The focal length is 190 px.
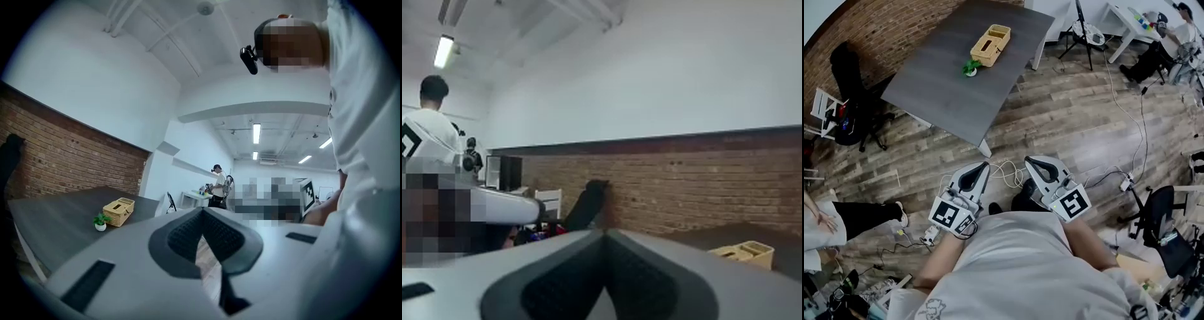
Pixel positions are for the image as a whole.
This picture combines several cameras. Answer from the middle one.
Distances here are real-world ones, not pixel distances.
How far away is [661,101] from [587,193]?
1.180 m

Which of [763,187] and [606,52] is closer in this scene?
[763,187]

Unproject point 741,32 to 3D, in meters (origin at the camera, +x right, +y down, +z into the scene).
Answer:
(1.052, -0.921, 1.083)

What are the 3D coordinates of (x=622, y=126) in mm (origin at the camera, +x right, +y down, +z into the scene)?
(195, -315, 1806)

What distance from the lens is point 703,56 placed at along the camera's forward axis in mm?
1301

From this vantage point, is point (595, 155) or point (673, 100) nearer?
point (673, 100)

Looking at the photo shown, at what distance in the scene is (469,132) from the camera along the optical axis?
406.5cm

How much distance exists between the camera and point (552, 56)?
2684 mm

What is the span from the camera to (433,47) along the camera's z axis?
104.57 inches

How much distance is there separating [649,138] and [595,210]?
80.9 cm

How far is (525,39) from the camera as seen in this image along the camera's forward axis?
104.14 inches

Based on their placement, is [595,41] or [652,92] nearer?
[652,92]

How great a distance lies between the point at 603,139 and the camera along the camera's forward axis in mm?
1964

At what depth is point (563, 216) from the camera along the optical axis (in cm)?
253.8

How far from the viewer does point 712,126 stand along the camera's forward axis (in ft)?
4.214

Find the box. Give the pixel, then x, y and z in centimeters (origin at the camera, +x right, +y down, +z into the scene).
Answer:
(741, 255), at (48.2, 34.8, 57.3)

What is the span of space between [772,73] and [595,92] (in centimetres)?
164.3

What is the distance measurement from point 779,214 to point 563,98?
2513 mm
